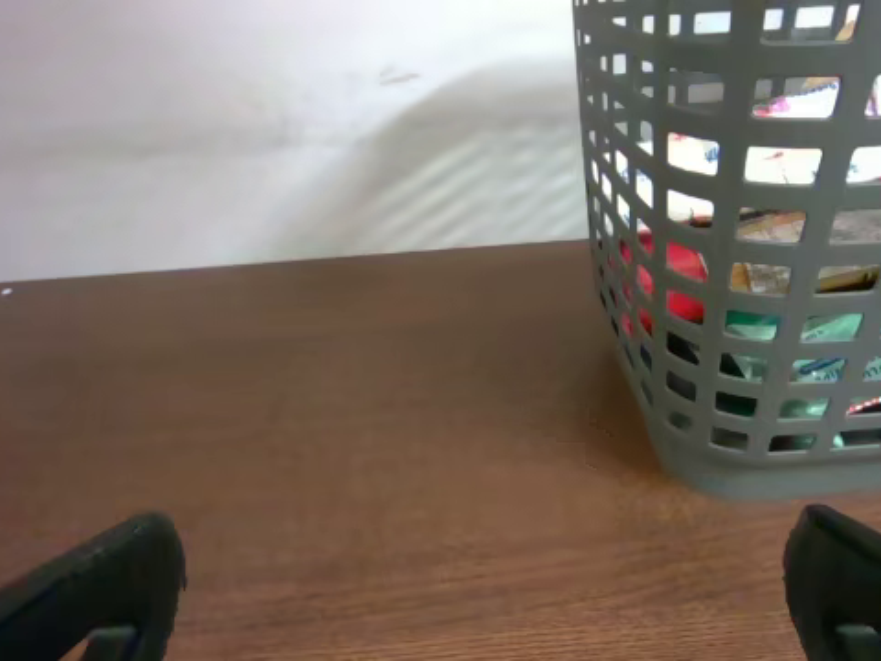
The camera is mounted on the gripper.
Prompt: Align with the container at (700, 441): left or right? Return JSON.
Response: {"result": "right"}

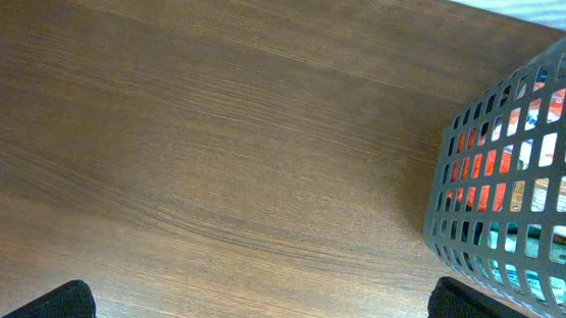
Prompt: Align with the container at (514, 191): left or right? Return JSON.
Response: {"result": "right"}

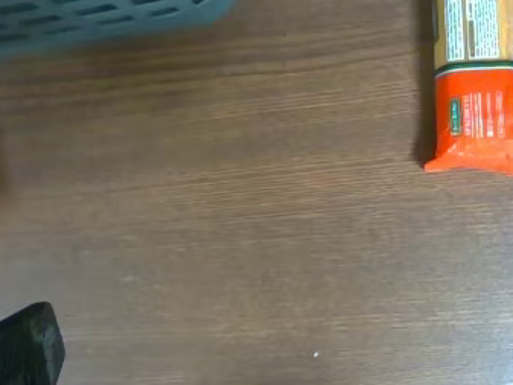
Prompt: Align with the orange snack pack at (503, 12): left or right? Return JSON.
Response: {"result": "right"}

